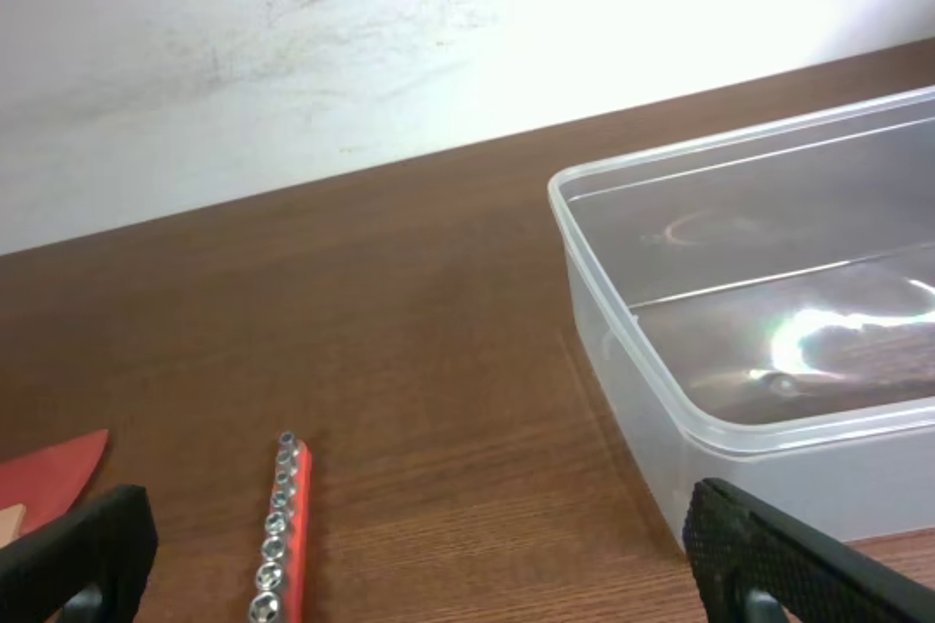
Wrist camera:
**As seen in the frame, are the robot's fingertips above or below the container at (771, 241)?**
Below.

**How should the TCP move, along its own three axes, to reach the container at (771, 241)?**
202 millimetres to the right, then 34 millimetres down, then 241 millimetres forward.

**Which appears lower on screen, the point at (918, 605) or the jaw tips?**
The point at (918, 605).

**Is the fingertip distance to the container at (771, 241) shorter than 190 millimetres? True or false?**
False.

